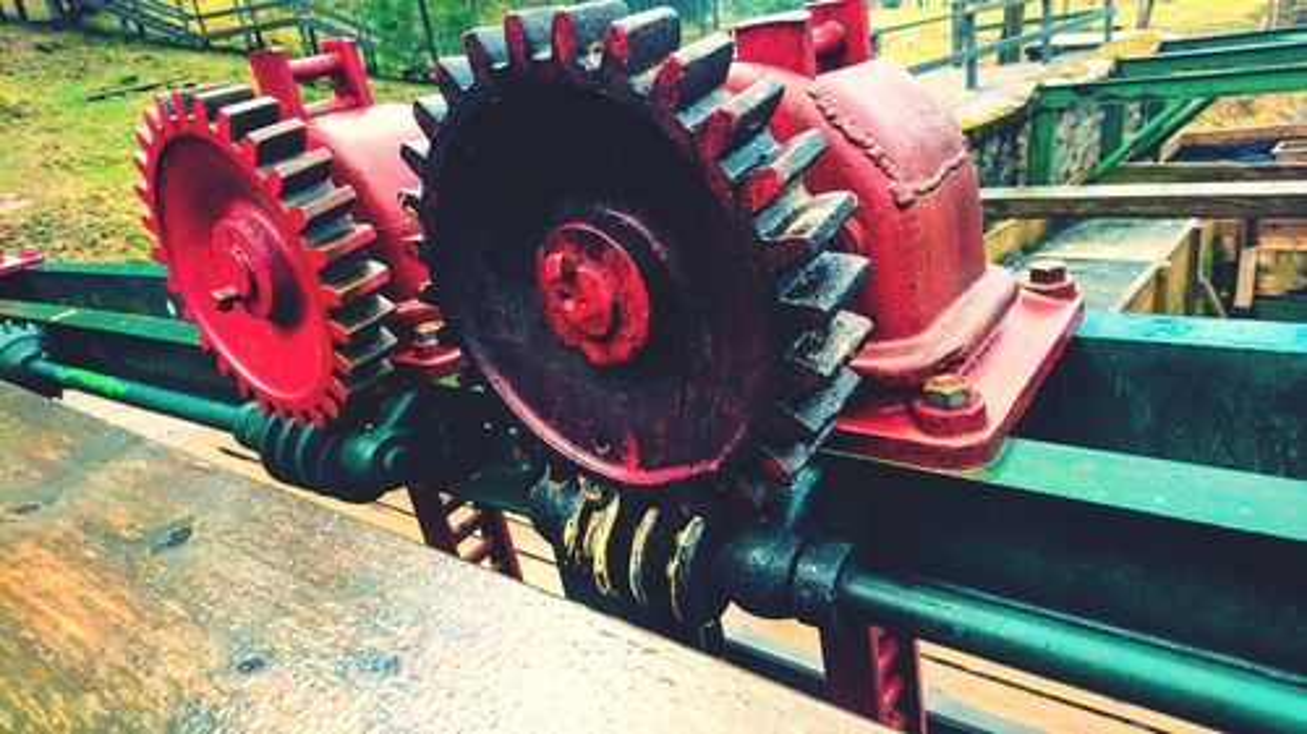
| further back: the horizontal metal rail @ (137, 393) or the pinion gear @ (265, 249) | the horizontal metal rail |
| longest side of the pinion gear @ (265, 249) | 0.35 meters |
